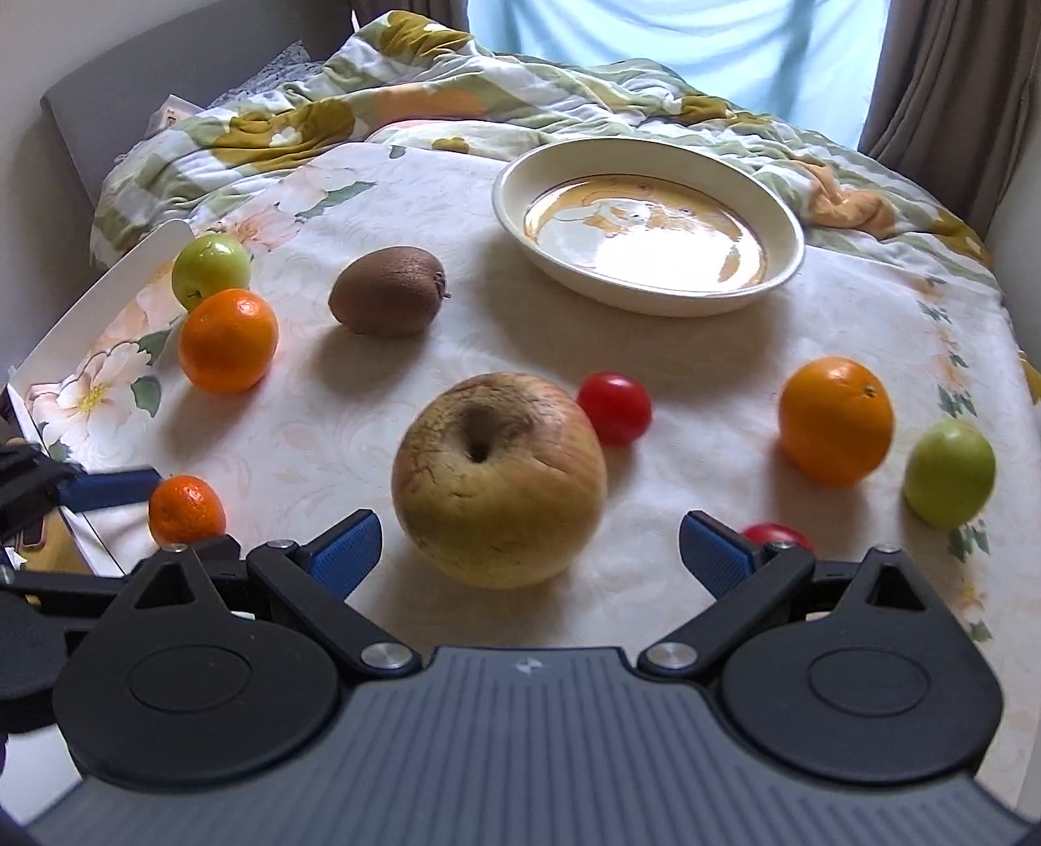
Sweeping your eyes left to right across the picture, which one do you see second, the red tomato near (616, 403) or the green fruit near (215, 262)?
the red tomato

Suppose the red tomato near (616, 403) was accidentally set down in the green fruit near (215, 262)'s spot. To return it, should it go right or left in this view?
right

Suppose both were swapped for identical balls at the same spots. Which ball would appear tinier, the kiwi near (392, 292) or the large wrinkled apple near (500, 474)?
the kiwi

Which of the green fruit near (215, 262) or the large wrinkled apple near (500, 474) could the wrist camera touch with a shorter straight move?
the large wrinkled apple

